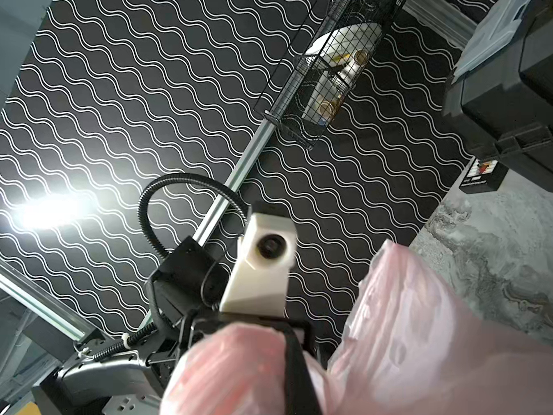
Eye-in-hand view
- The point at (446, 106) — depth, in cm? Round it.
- Roughly 32 cm from the viewpoint.
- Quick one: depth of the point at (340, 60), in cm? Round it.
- Around 44 cm.
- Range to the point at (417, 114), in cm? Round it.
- Depth: 60 cm.
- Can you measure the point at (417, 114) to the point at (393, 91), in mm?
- Somewhere around 71 mm.
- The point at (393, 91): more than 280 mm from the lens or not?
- Yes
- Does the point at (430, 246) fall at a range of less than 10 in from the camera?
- No
